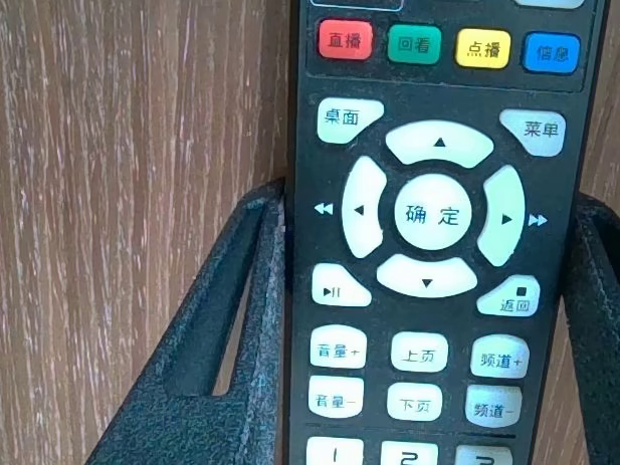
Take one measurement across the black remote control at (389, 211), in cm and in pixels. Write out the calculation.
Physical span ≈ 4.4 cm
Endpoints: (289, 209), (568, 215)
Span in pixels = sqrt((568 - 289)^2 + (215 - 209)^2) = 279 px
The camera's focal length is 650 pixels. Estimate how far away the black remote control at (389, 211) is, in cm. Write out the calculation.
Distance = focal length * physical span / span in pixels = 650 * 4.4 / 279 = 10.3 cm
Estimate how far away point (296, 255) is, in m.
0.107
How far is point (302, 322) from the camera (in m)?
0.111
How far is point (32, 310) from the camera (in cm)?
12.9
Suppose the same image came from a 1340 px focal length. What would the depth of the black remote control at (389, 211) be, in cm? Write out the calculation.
Distance = focal length * physical span / span in pixels = 1340 * 4.4 / 279 = 21.1 cm
